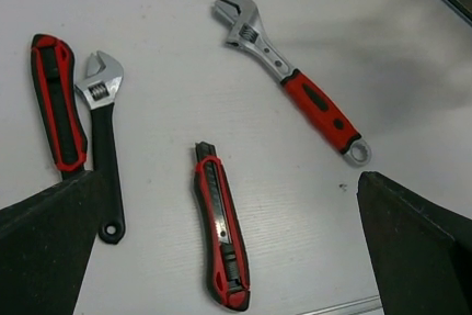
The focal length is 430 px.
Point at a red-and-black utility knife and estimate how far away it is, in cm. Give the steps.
Pixel: (228, 265)
Endpoints: (211, 145), (231, 308)
Apparent size = √((231 - 211)² + (308 - 145)²) = 164 px
Physical size ≈ 15.1 cm
Depth = focal length × physical size / apparent size = 430 × 15.1 / 164 = 39.6 cm
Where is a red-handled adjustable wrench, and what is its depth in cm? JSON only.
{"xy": [248, 36], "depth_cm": 48.3}
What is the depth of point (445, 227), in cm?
9.2
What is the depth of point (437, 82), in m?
0.550
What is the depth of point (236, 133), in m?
0.450
